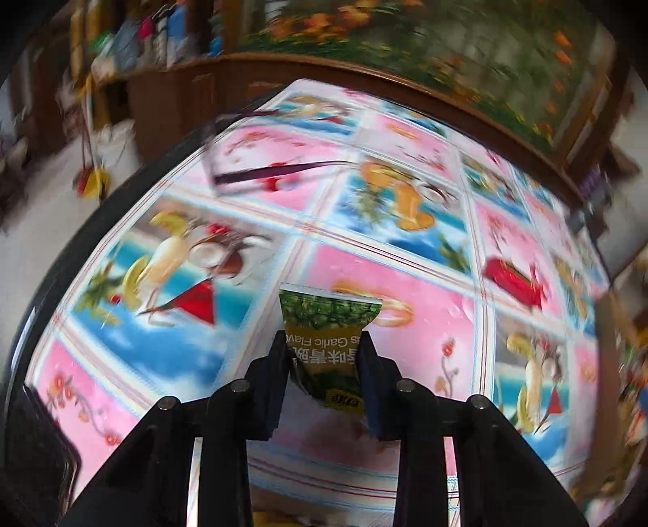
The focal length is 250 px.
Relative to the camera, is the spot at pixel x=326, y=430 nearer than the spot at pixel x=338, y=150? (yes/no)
yes
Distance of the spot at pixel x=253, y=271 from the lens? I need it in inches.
5.8
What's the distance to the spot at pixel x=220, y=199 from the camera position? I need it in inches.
7.0
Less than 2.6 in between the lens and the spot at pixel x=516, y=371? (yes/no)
no
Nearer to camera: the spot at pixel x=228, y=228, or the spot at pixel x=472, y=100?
spot at pixel x=228, y=228
